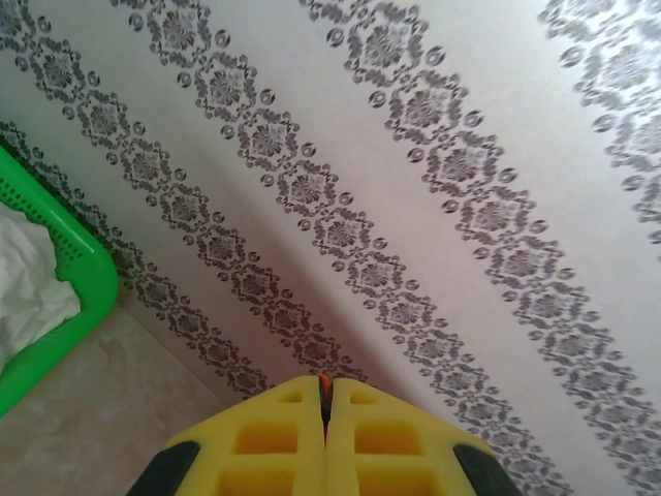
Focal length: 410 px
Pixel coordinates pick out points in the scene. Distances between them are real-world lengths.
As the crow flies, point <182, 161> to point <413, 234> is 249 mm.
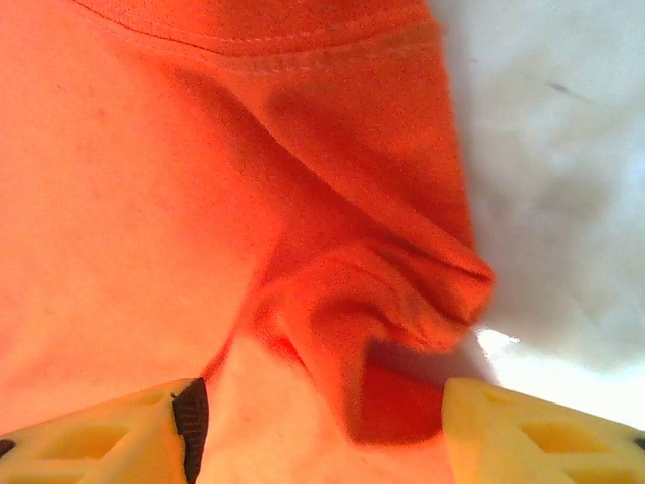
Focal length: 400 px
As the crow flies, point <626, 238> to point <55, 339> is 240 mm.
